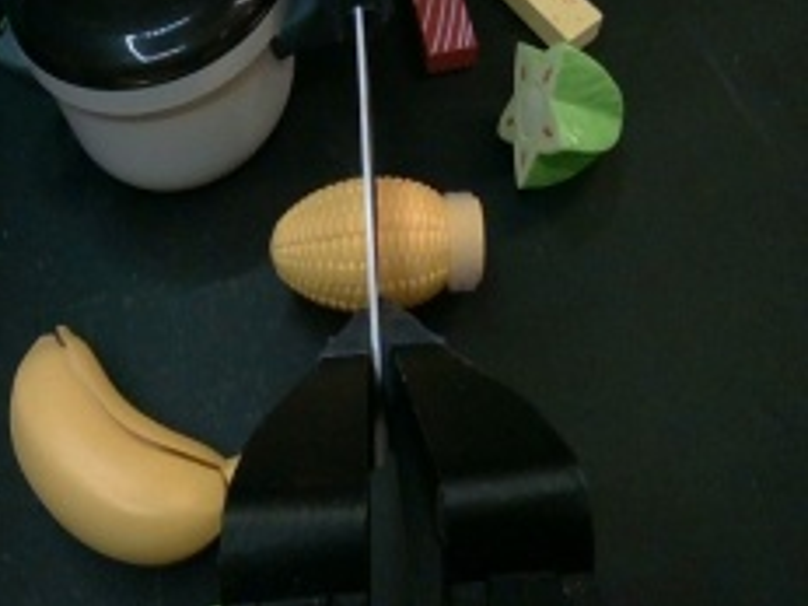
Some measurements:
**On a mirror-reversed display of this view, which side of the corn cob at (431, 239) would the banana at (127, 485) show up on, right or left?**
right

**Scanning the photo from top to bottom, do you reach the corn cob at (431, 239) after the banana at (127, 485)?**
no

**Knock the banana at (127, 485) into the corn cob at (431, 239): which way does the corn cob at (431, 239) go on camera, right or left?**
right

